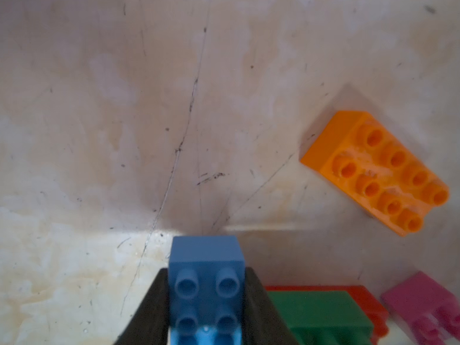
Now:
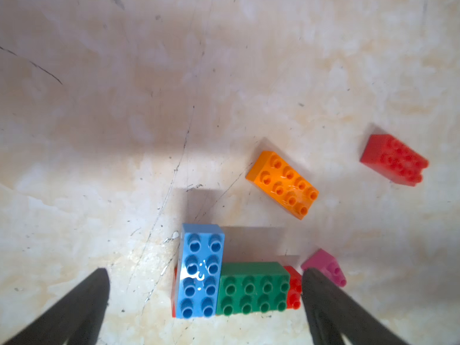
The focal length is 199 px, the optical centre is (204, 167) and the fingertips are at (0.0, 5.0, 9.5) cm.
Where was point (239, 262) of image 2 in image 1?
[281, 288]
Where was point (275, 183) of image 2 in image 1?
[362, 174]
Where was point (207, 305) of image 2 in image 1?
out of view
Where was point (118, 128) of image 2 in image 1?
[75, 82]
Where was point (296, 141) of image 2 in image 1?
[407, 90]
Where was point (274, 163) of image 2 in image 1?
[365, 138]
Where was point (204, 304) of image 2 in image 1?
out of view
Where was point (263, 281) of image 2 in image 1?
[323, 336]
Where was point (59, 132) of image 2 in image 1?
out of view
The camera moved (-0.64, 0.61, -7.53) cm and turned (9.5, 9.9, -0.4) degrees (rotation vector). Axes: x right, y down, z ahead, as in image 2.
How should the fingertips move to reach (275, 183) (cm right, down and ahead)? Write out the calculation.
In image 1: (362, 174)
Lens distortion: small
Without the rotation = (362, 174) rotated by (-9.5, -9.9, 0.4) degrees = (314, 206)
Disparity in x = 314 - 275 = 39 px
Pixels from centre = 314 - 204 = 110 px
Depth = (focal length · move right - pixels from centre · move ahead) / disparity = (199 · (-0.64) - 110 · (-7.53)) / 39 = (-127.36 - (-828.3)) / 39 = 700.94 / 39 = 18.0 cm
Right of the camera = (x - centre x) · depth / focal length = (275 - 204) · 18.0 / 199 = 6.4 cm
Down from the camera = (y - centre y) · depth / focal length = (183 - 167) · 18.0 / 199 = 1.4 cm
Offset = (right, down, depth) - fingertips = (6.4, 1.4, 18.0) - (0.0, 5.0, 9.5) = (6.4, -3.6, 8.5) cm
If I closed now, would that point be between the fingertips? no
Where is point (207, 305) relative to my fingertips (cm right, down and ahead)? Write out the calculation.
In image 1: out of view, so can't triangulate
Depth ≈ 15.3 cm
Right of the camera ≈ 0.2 cm
Down from the camera ≈ 10.0 cm
Offset = (right, down, depth) - fingertips = (0.2, 10.0, 15.3) - (0.0, 5.0, 9.5) = (0.2, 5.0, 5.8) cm
If I closed now, would that point be between the fingertips? no
